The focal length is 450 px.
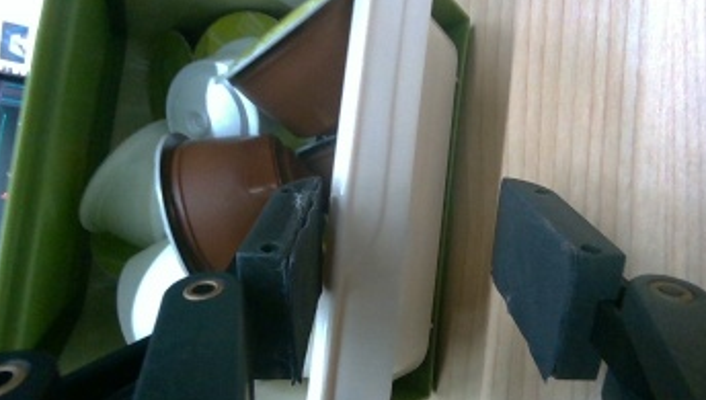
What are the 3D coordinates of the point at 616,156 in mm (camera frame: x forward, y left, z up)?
(108, -66, 11)

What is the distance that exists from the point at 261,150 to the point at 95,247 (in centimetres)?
9.7

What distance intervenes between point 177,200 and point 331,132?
0.05 m

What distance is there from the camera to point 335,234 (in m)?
0.10

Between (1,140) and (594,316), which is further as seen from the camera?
(1,140)

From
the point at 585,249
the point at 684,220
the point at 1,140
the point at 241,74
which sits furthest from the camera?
the point at 1,140

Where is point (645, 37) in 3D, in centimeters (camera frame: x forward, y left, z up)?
(10.5, -7.1, 4.0)

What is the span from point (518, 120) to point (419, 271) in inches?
2.30

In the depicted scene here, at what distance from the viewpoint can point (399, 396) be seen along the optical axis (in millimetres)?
148

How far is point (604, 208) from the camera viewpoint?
0.360ft

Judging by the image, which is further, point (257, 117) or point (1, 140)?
point (1, 140)

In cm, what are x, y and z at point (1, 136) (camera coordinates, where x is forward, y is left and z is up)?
(147.2, 113.6, 20.6)

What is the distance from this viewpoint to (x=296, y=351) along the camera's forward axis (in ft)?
0.25

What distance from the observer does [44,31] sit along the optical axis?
110 mm

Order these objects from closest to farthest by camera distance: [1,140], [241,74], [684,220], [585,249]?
1. [585,249]
2. [684,220]
3. [241,74]
4. [1,140]

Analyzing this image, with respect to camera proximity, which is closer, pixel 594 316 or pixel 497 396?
pixel 594 316

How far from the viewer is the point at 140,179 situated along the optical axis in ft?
0.49

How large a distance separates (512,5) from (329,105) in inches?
3.06

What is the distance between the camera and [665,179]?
9.7 cm

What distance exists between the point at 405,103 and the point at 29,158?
0.300 feet

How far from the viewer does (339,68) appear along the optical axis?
0.12 m

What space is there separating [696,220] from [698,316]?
0.04 m

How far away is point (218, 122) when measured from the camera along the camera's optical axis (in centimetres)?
14.0
